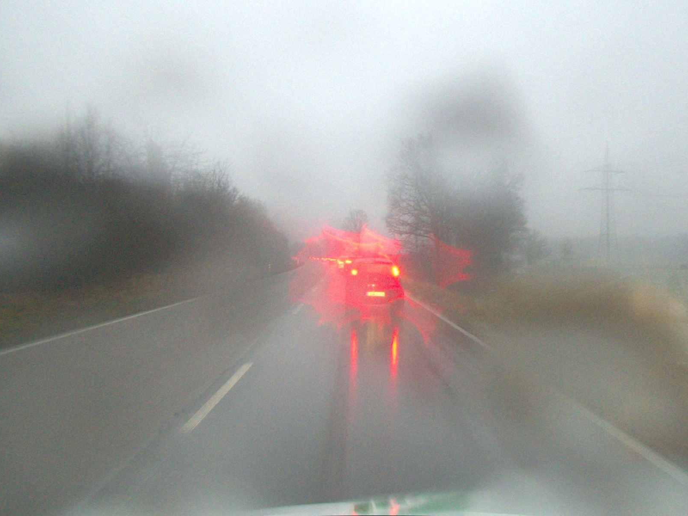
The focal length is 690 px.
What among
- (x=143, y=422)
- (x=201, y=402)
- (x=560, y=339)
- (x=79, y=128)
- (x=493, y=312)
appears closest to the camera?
(x=143, y=422)

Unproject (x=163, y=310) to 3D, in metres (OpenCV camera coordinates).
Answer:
(-5.03, 1.39, 19.62)

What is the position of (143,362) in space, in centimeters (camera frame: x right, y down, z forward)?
(-280, 140, 987)

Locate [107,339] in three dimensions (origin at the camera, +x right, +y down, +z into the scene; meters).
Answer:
(-4.04, 1.33, 12.08)

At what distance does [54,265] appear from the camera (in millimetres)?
23474

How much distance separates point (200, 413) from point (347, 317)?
1176 centimetres

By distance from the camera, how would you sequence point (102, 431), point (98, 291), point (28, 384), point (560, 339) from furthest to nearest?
point (98, 291) → point (560, 339) → point (28, 384) → point (102, 431)

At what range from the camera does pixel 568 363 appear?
30.5ft

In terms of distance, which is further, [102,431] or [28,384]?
[28,384]

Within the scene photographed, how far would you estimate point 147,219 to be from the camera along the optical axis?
35.7 metres

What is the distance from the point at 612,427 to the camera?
20.9ft

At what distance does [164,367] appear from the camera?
31.1 feet

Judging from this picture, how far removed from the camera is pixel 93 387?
825 cm

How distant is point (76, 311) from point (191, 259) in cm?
2286

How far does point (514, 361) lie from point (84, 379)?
5.88m

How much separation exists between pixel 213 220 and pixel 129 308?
34304mm

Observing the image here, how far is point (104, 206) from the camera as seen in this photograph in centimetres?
3026

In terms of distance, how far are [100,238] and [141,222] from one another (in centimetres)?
767

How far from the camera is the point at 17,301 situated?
743 inches

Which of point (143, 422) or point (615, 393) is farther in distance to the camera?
point (615, 393)

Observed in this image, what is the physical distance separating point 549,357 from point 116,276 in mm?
22780

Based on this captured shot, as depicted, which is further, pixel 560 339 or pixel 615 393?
pixel 560 339

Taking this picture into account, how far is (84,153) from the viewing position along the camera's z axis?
31.9m
